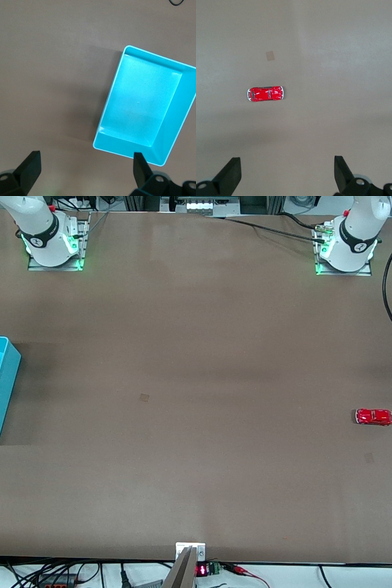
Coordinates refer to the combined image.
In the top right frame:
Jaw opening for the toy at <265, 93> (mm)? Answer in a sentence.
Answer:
A grasp on the toy at <265, 93> requires a jaw opening of about 40 millimeters.
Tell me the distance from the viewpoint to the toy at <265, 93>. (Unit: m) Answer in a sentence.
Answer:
Looking through the camera, the toy at <265, 93> is about 0.501 meters away.
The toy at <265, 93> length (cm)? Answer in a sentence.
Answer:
The estimated length of the toy at <265, 93> is 11.9 centimeters.
